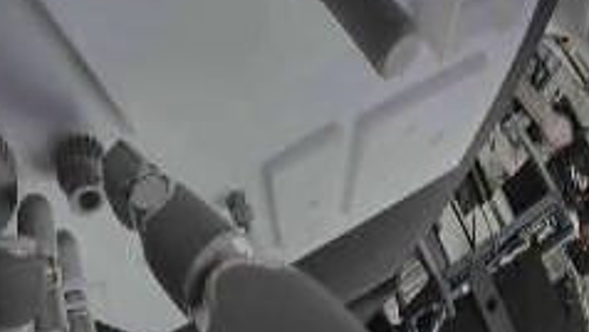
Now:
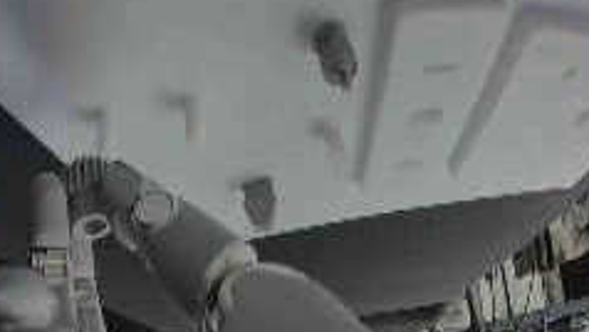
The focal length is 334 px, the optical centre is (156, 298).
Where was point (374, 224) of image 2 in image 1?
[304, 262]
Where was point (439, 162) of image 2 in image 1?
[335, 214]
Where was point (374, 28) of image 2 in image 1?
[262, 180]
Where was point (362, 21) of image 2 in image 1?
[253, 181]
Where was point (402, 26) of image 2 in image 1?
[277, 179]
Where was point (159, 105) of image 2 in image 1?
[136, 266]
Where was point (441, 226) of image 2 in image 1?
[359, 239]
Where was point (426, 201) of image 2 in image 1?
[338, 233]
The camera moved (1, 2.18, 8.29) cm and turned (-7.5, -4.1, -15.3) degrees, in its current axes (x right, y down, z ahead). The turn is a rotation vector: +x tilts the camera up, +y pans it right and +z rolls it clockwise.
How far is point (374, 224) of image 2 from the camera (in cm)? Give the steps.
Match in image 1: (304, 262)
Lens distortion: too large to triangulate
Depth by eye ≈ 24.3 cm
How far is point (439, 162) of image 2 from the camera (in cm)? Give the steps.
Match in image 1: (335, 214)
Lens distortion: too large to triangulate
Depth by eye ≈ 15.4 cm
